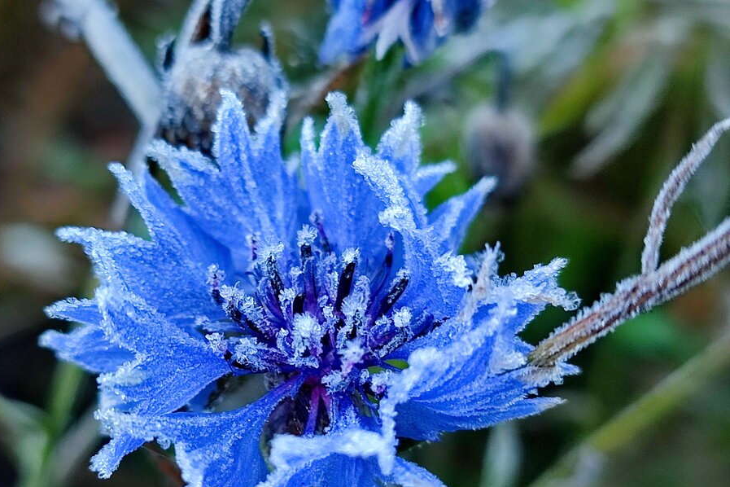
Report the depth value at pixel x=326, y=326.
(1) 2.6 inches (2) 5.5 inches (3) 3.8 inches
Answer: 3
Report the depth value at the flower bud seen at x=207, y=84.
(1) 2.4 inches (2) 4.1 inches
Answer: 2
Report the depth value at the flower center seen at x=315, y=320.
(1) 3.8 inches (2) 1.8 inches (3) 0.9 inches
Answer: 1
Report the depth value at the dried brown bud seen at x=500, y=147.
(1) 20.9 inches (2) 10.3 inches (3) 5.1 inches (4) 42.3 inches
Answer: 3
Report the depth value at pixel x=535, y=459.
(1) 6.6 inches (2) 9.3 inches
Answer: 1
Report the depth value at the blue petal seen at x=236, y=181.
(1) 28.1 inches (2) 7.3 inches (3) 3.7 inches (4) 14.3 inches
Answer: 3
